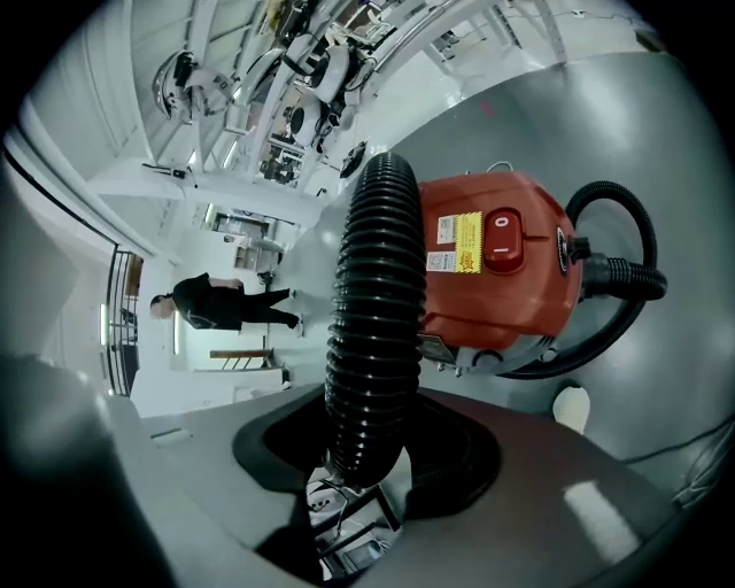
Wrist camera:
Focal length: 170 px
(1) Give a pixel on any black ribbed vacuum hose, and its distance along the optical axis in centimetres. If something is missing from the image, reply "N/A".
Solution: (373,300), 7.5 centimetres
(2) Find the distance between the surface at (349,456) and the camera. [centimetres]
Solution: about 7.2 centimetres
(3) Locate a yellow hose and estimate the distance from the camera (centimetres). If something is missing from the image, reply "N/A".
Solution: N/A
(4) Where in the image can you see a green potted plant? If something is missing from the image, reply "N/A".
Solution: N/A
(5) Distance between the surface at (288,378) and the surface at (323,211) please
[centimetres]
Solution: about 222.5 centimetres
